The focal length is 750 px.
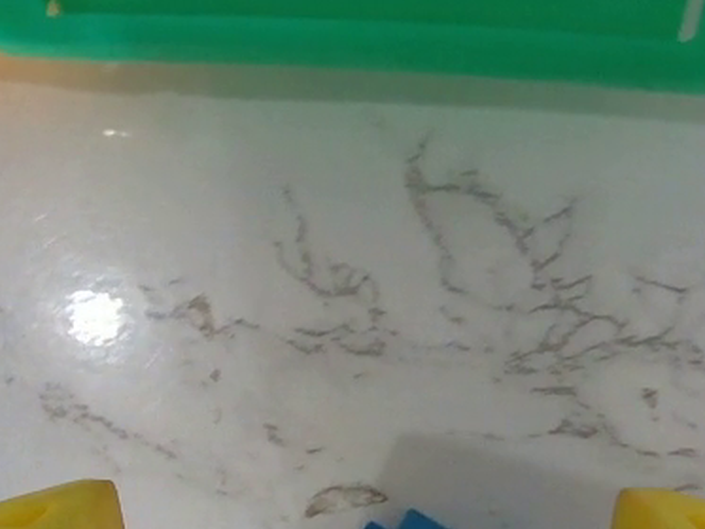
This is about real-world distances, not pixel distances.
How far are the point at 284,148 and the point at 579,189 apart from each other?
53 mm

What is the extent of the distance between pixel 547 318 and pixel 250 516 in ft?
0.207

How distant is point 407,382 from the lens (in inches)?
5.12

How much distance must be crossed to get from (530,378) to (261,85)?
0.072 meters

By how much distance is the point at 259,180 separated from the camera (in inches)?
5.45

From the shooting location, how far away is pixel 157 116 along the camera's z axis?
0.473 ft

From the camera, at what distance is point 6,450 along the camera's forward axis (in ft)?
0.482

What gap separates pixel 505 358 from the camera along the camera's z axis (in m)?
0.127

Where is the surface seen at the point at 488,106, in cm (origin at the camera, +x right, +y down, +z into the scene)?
(2.4, -2.8, 13.0)

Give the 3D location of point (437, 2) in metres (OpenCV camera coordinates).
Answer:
(0.011, -0.033, 0.092)

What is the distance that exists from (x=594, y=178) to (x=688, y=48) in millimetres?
36

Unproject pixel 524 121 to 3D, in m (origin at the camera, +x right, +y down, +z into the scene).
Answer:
(0.030, -0.025, 0.128)

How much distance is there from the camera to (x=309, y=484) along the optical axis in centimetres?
13.3

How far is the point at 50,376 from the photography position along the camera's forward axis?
0.146 m

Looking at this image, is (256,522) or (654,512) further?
(256,522)

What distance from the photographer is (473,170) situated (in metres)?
0.130

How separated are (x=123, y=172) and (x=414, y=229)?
58 mm

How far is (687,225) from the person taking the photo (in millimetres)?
121

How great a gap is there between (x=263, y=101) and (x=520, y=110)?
0.156 feet

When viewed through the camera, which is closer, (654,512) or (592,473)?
(654,512)
